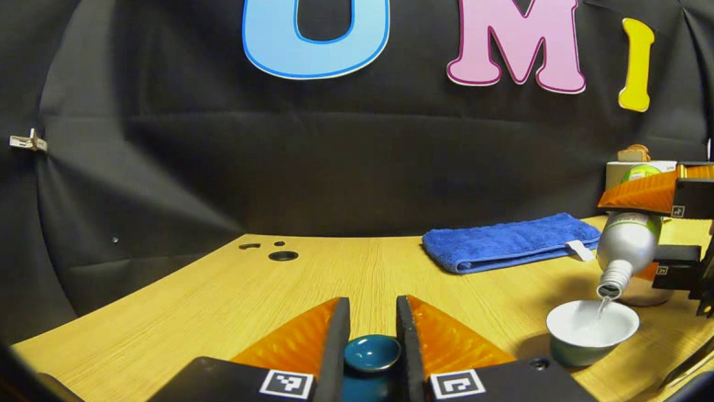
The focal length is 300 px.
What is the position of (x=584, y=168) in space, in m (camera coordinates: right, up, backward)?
(0.585, 0.074, -0.589)

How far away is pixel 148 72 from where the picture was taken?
0.46 m

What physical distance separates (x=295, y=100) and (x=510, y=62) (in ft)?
1.47

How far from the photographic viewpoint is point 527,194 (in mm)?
612

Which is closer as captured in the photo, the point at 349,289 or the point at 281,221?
the point at 349,289

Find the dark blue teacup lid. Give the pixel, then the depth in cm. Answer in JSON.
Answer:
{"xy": [372, 370], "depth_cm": 9.7}

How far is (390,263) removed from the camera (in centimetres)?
49.5

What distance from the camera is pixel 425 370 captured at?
81mm

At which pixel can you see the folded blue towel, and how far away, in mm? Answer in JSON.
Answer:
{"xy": [511, 241], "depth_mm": 476}

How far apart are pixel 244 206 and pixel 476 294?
0.49 metres

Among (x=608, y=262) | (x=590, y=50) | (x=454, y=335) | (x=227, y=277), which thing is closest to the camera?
(x=454, y=335)

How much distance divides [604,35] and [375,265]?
83.8cm

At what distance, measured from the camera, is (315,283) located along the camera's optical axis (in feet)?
1.37

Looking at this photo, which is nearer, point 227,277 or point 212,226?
point 227,277

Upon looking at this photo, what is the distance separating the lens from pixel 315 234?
2.113ft

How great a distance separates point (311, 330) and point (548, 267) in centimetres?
42.7

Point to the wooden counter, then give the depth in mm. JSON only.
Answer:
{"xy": [228, 306], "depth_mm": 319}

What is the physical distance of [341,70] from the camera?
19.10 inches

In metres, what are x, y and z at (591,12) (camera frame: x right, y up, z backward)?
(0.592, 0.510, -0.402)

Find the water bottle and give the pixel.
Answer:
(626,247)

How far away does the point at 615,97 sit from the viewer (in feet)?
1.64
